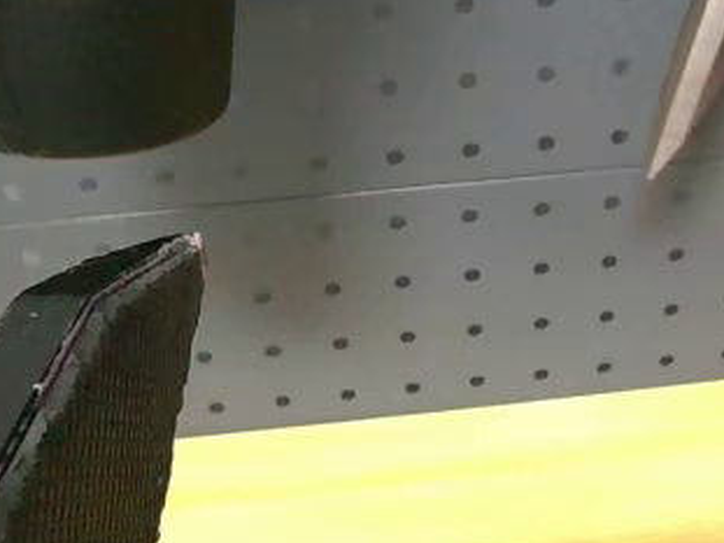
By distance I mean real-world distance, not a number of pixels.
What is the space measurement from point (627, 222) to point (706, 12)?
0.279ft

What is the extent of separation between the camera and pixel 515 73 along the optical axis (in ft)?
0.912

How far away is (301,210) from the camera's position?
30.8cm

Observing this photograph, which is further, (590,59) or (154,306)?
(590,59)

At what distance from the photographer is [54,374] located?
7.2 centimetres

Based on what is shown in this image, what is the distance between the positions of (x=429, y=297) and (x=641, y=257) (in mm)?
77

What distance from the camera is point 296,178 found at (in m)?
0.305

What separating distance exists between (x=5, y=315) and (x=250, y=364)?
0.269m

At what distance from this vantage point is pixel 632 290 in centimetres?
33.0

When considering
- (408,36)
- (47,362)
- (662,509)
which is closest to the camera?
(47,362)

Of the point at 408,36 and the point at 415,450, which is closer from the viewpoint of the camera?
the point at 408,36

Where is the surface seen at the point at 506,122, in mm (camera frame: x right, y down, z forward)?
(46, -48, 289)

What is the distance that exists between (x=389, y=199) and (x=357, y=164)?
0.053 ft

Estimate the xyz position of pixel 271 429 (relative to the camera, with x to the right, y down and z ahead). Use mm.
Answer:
(-35, 61, 367)

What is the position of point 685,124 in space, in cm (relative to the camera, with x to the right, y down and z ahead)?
(10.0, -4.5, 27.5)

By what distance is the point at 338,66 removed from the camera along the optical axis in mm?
279

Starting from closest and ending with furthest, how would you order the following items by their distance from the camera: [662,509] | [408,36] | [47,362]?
[47,362], [408,36], [662,509]

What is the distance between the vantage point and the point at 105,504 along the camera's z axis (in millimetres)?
78

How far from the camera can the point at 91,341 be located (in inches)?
2.99

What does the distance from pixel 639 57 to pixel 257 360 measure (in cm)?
17.3

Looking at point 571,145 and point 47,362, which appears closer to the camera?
point 47,362

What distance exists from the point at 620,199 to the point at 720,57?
0.212ft

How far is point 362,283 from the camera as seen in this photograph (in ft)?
1.065
